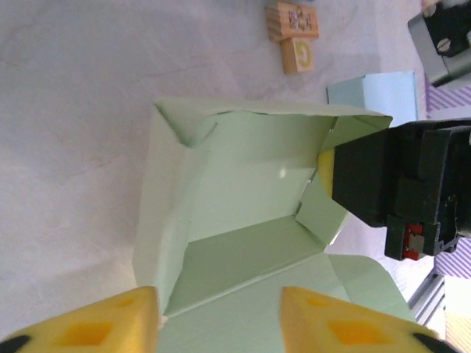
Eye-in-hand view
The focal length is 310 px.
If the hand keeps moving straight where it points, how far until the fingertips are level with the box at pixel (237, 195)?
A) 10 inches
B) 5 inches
B)
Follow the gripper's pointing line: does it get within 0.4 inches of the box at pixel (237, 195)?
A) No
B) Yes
A)
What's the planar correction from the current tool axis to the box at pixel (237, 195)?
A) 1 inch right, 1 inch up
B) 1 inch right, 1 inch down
B)
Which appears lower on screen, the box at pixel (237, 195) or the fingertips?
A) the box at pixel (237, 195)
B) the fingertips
B)
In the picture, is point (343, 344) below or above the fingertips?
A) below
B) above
A)
